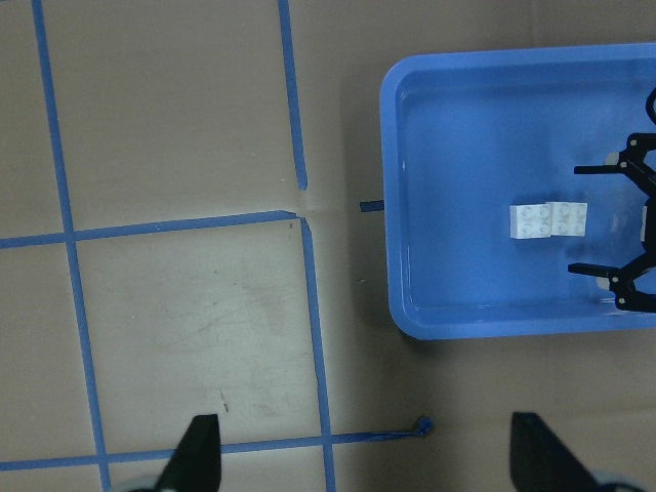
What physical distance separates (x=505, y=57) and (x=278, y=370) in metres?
0.376

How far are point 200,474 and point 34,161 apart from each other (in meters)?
0.466

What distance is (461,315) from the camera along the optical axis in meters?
0.473

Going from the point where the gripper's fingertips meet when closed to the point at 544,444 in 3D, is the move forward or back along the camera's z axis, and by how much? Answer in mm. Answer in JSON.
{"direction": "back", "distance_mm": 37}

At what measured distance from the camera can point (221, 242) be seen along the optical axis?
482 millimetres

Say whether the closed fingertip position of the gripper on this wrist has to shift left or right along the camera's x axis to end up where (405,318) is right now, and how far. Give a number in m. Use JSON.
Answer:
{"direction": "right", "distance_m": 0.058}

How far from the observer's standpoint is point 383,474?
1.651 ft

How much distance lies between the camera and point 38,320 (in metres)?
0.492

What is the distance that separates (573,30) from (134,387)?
22.46 inches

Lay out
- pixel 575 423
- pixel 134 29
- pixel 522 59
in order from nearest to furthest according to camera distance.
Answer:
1. pixel 522 59
2. pixel 134 29
3. pixel 575 423

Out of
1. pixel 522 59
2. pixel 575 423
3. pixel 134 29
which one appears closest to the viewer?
pixel 522 59

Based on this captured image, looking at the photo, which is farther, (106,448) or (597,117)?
(106,448)

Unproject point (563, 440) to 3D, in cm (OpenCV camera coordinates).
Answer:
(24.3, 20.5, 49.7)

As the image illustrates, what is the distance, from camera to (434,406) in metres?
0.495

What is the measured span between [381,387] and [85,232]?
0.344m

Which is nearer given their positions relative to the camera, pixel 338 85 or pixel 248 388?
pixel 338 85

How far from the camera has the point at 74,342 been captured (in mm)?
494

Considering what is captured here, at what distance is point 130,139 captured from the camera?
474 mm

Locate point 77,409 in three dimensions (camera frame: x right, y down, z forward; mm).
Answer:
(-270, 174, 501)

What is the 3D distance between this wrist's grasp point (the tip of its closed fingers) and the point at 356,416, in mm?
359

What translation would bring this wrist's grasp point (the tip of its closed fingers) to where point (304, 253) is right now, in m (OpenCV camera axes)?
(-0.040, -0.050, 0.322)

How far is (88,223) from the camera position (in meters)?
0.483

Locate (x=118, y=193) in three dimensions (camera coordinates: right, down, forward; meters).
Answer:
(-0.216, -0.053, 0.479)

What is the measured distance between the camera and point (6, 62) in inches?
18.41

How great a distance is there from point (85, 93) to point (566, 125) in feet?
1.563

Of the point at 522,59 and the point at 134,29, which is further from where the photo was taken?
the point at 134,29

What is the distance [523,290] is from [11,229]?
1.726 ft
